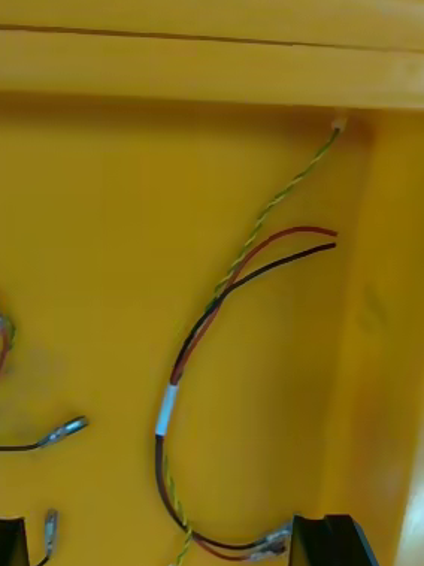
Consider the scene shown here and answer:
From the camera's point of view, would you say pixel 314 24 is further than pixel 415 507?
No

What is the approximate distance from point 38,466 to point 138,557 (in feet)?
0.216

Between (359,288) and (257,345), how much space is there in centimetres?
4.7

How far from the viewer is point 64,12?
142mm

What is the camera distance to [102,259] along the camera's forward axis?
229 mm

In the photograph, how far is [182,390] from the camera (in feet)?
0.824

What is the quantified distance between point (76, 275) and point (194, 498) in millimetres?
116

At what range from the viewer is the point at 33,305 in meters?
0.233

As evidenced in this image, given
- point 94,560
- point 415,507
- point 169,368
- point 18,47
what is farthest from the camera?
point 94,560

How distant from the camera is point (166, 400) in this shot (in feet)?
0.821

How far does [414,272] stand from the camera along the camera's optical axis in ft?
0.639

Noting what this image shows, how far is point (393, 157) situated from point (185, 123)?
0.247ft

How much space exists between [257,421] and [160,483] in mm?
51

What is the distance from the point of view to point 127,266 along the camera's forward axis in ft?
0.759

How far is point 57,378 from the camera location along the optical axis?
244mm

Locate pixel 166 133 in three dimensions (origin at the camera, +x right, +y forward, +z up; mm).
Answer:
(-17, 216, 56)

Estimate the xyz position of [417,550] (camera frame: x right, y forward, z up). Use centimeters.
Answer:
(6.8, 20.6, -8.8)

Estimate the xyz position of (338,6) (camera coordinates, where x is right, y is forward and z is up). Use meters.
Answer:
(0.032, 0.147, 0.069)

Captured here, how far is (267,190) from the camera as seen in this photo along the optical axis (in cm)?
22.7

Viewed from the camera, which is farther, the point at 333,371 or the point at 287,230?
the point at 333,371

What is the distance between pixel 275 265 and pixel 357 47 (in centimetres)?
9.8

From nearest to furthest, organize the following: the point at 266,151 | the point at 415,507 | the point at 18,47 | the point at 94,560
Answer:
the point at 18,47 < the point at 415,507 < the point at 266,151 < the point at 94,560
